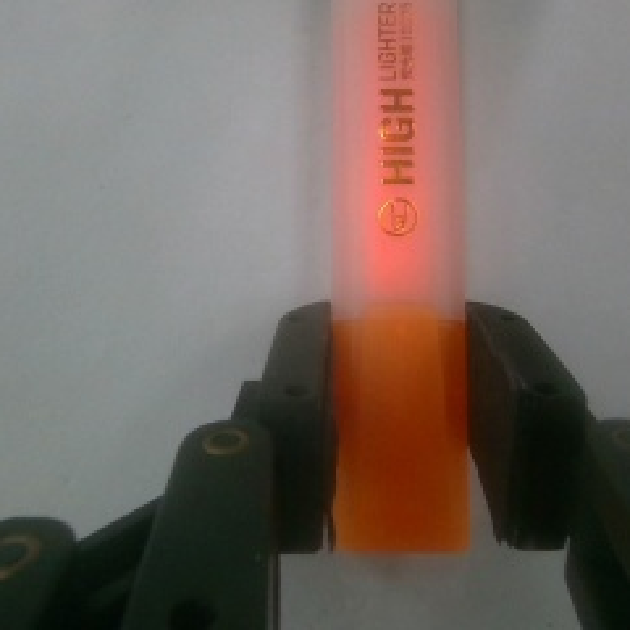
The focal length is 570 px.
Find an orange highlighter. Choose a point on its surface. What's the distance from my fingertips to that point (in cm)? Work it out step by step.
Where the fingertips would meet: pixel (392, 353), depth ≈ 11.4 cm
Orange highlighter: pixel (400, 379), depth ≈ 8.2 cm
Ahead = object depth - fingertip depth = 8.2 - 11.4 = -3.2 cm
Right of the fingertips ≈ -0.2 cm
Down from the fingertips ≈ 0.2 cm
Total distance = √(ahead² + right² + down²) = √((-3.2)² + (-0.2)² + 0.2²) = 3.2 cm
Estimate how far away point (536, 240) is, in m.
0.118
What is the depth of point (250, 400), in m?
0.082
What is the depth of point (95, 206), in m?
0.118
